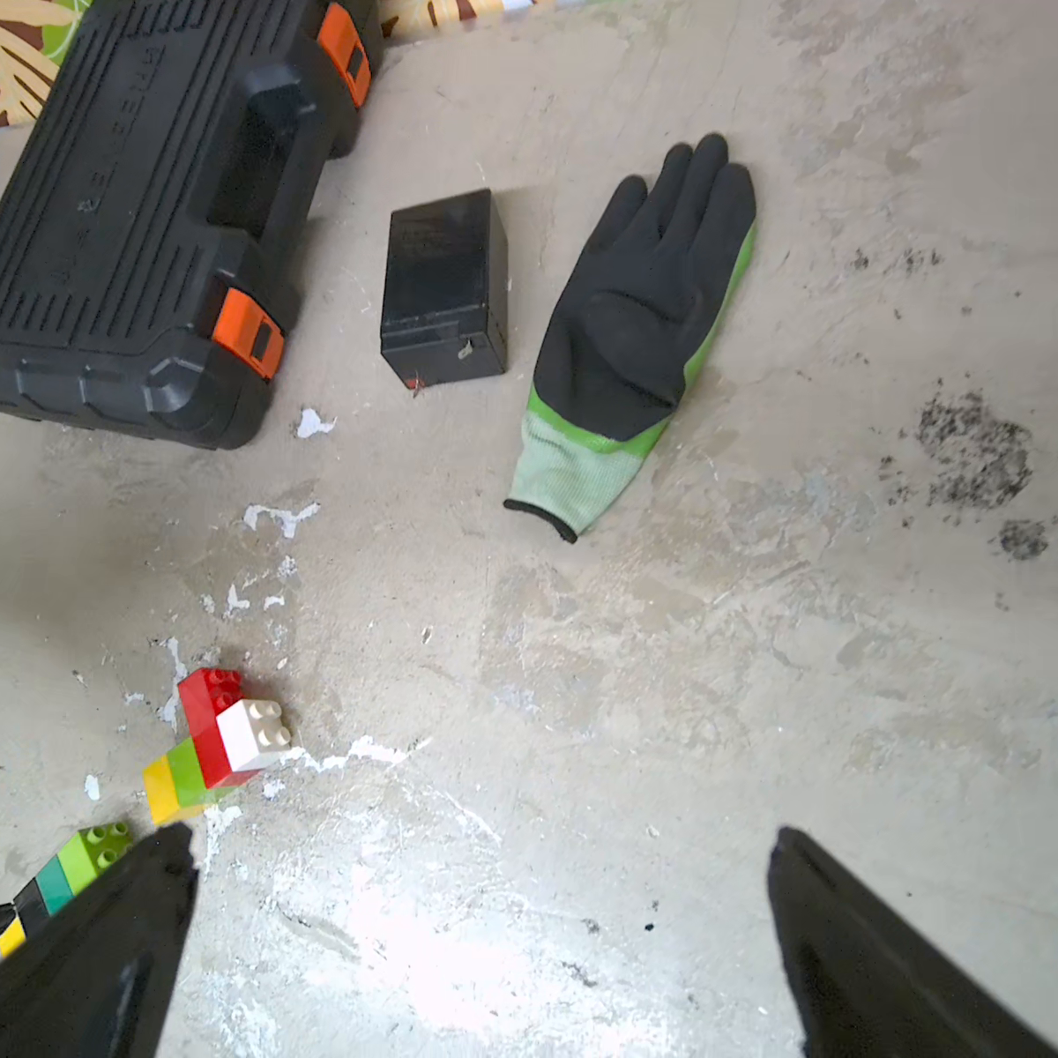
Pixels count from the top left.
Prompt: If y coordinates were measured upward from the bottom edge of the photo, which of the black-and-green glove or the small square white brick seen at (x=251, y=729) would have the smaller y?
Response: The small square white brick

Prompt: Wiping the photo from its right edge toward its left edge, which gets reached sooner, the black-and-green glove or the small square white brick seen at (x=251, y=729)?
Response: The black-and-green glove

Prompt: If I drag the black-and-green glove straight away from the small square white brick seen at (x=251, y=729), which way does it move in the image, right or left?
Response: Right

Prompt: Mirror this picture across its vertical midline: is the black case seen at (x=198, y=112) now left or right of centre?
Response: Right

